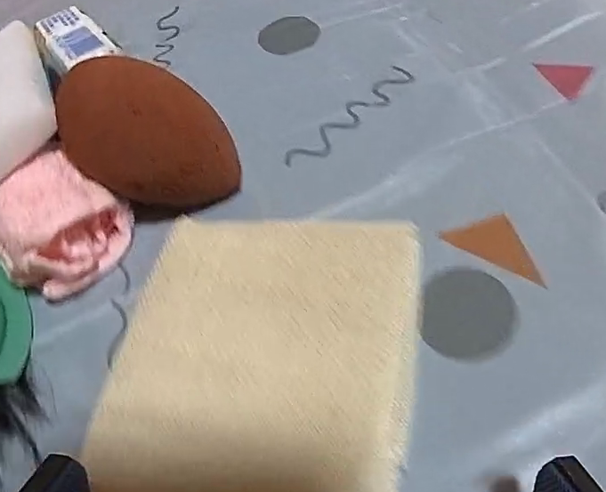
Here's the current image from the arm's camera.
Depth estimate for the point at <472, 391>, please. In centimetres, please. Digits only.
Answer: 13.9
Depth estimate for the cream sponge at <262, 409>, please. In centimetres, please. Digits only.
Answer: 13.5
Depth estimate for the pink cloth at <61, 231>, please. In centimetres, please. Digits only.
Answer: 16.8
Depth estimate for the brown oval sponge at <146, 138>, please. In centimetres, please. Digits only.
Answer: 17.4
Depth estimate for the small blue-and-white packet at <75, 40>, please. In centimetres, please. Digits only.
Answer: 20.0
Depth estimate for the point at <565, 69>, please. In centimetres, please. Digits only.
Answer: 20.6
